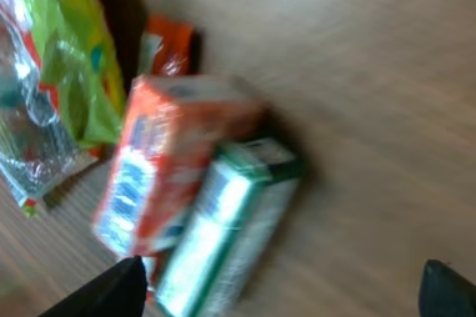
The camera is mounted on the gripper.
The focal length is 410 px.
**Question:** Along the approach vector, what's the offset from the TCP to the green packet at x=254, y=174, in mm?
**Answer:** 57

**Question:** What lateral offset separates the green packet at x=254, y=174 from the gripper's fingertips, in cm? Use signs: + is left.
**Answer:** 1.1

